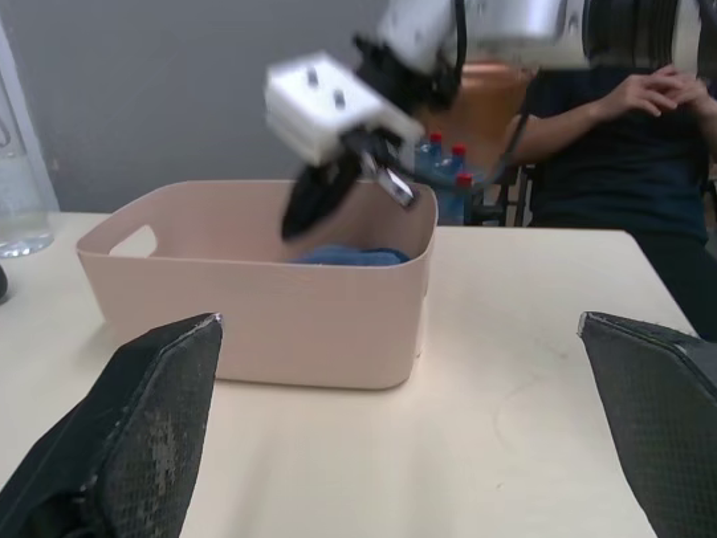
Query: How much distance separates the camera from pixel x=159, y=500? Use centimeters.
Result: about 6.9 centimeters
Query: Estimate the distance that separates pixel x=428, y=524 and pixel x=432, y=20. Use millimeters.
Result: about 264 millimeters
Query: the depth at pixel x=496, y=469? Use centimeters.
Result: about 27.9 centimeters
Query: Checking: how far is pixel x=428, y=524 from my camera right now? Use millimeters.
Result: about 250 millimeters
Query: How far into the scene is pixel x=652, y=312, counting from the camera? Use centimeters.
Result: about 41.5 centimeters
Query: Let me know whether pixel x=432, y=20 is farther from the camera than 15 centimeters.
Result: yes
